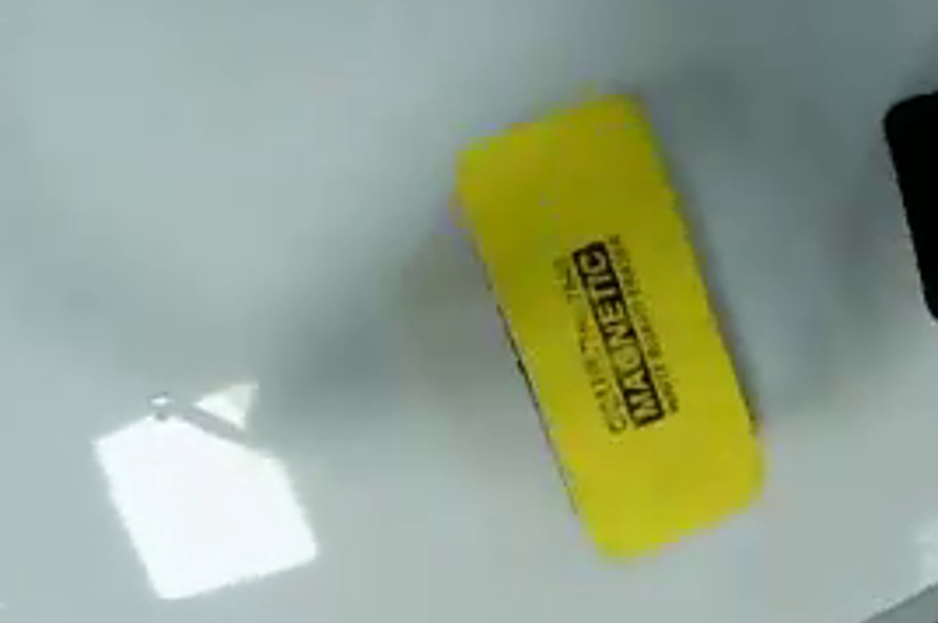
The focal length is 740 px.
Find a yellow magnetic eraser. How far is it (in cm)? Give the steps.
Location: (572, 211)
Edges: (523, 361), (706, 291)
Size in pixels = sqrt((706 - 523)^2 + (361 - 291)^2) = 196 px
Physical size: about 4.8 cm
Depth = focal length * physical size / size in pixels = 740 * 4.8 / 196 = 18.1 cm
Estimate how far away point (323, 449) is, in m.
0.201
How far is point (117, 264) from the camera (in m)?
0.195
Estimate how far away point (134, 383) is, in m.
0.198
